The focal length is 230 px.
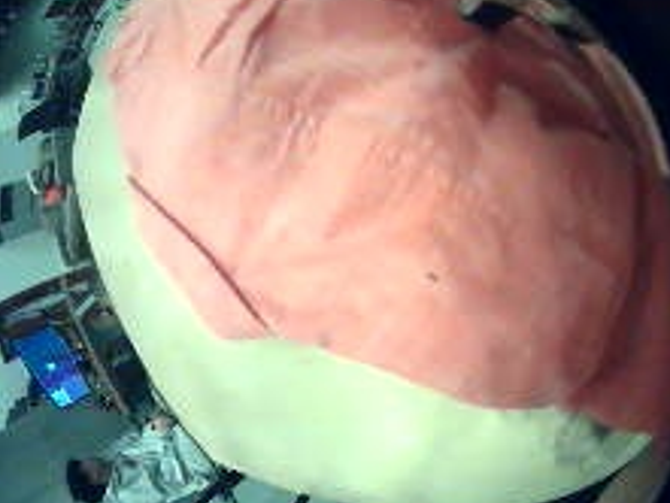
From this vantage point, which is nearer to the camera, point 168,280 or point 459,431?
point 459,431

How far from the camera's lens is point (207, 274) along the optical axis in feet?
0.489

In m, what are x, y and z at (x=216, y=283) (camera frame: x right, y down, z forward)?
(-0.084, 0.020, 0.146)

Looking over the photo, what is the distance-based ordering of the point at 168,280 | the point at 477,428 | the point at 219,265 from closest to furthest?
the point at 477,428 → the point at 219,265 → the point at 168,280

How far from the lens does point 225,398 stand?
18.1cm

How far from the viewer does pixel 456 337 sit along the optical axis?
0.090m

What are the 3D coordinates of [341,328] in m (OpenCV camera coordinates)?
(0.004, 0.040, 0.114)

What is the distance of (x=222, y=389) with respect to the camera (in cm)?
17.9

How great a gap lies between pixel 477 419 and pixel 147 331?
0.377 metres

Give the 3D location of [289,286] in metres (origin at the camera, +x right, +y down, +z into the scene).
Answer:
(-0.025, 0.019, 0.122)

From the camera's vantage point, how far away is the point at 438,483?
0.101 m

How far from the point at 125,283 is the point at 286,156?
31.0 cm

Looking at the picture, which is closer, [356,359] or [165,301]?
[356,359]

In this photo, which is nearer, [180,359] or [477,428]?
[477,428]

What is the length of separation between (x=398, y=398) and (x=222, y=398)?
18.9 centimetres

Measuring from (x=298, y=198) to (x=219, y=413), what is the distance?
0.261 m

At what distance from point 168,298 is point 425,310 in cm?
22.4

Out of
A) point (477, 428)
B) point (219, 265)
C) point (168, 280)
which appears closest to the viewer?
point (477, 428)

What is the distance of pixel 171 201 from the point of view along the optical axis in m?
0.150

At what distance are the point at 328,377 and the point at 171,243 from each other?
16.4 cm

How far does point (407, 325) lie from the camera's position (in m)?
0.100

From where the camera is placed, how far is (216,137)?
109mm

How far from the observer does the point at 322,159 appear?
0.097 meters
